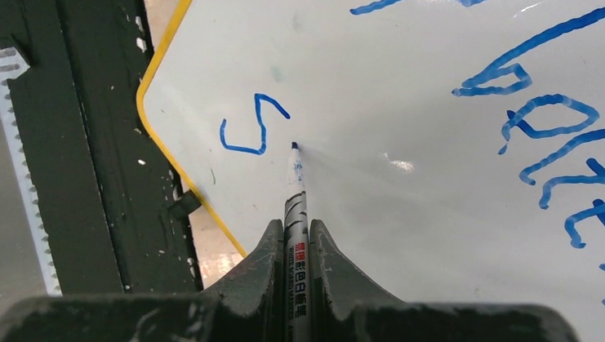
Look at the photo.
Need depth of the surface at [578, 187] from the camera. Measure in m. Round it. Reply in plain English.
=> Around 0.13 meters.
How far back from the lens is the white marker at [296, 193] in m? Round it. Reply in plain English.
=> About 0.15 meters.
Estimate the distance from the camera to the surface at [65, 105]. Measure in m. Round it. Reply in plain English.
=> I'd say 0.29 meters.
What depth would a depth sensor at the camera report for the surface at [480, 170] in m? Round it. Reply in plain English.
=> Depth: 0.14 meters.
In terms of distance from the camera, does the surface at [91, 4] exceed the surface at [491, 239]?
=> Yes
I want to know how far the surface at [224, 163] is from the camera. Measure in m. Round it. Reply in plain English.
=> Roughly 0.24 meters.
